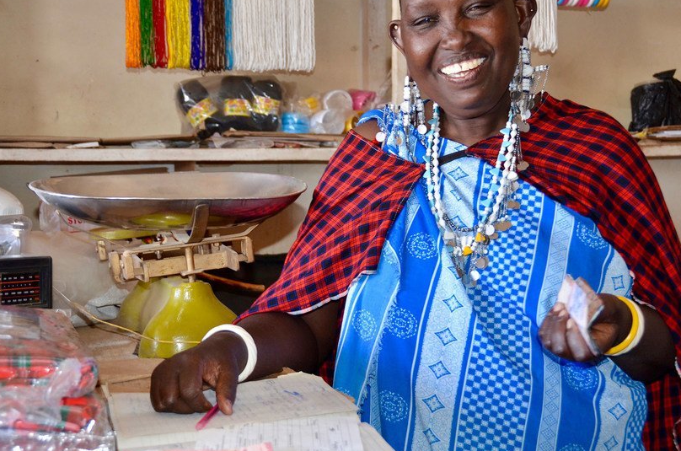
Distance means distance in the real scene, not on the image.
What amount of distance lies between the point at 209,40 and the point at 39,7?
0.58 m

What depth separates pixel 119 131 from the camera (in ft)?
7.51

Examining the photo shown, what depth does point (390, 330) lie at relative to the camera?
1.27 metres

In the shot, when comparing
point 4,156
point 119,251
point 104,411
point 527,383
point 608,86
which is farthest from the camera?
point 608,86

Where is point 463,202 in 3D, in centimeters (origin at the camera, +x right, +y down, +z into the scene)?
(21, -4, 132)

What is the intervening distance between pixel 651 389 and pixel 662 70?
5.31 feet

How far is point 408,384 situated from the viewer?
1261 millimetres

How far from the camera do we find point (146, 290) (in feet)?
5.51

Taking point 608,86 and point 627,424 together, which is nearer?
point 627,424

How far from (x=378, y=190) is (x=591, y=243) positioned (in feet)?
1.20

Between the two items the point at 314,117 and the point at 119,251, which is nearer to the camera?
the point at 119,251

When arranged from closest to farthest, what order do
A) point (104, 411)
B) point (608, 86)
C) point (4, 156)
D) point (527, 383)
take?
point (104, 411), point (527, 383), point (4, 156), point (608, 86)

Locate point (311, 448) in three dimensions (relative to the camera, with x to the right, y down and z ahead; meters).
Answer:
(-0.03, 0.21, 0.72)

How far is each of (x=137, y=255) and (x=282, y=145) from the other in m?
0.68

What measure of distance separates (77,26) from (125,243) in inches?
36.5

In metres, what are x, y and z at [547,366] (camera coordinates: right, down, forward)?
(0.32, 0.22, 1.19)

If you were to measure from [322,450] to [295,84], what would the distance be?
162 centimetres

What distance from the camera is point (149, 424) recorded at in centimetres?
81

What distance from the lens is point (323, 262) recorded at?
52.5 inches

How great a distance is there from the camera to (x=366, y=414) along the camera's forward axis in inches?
51.5

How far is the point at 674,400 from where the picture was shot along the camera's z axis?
1283 mm

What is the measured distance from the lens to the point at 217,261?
4.81 feet
